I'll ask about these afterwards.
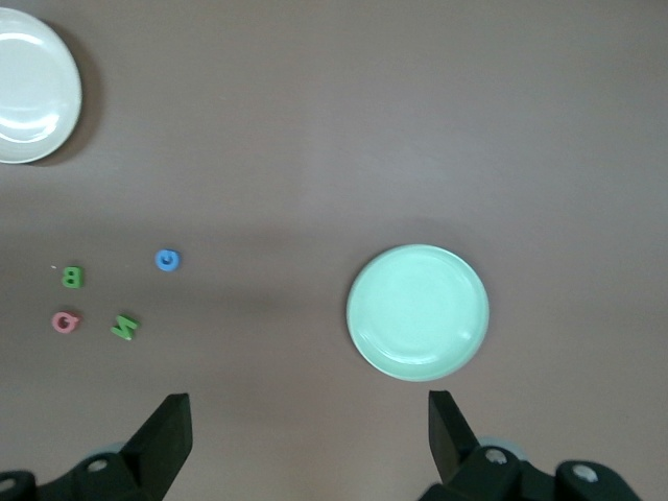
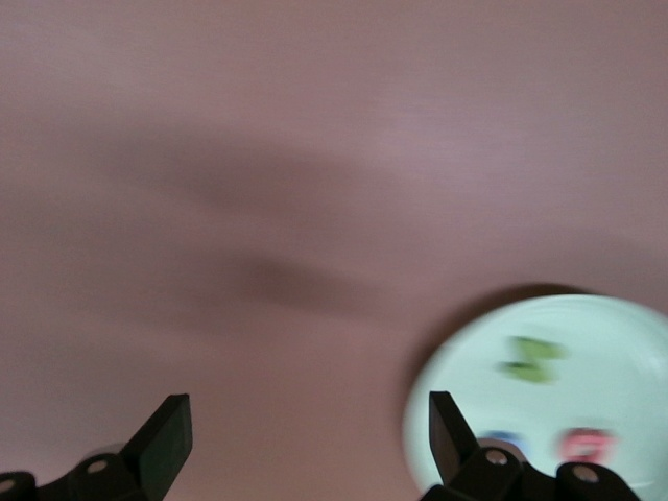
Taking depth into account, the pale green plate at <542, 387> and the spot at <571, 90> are 20.2 centimetres apart.
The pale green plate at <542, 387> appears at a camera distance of 28.8 centimetres.
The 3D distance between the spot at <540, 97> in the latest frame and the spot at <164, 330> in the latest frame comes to 30.0 centimetres.
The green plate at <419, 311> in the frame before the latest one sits 59.0 centimetres from the camera.
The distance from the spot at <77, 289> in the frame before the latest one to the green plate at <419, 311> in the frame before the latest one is 50.6 centimetres.
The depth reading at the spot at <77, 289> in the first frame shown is 59.5 centimetres.
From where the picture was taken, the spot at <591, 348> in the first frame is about 59.9 centimetres away.
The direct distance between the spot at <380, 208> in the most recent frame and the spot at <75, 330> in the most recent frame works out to 24.3 centimetres.
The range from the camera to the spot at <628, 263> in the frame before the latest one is 58.1 centimetres.
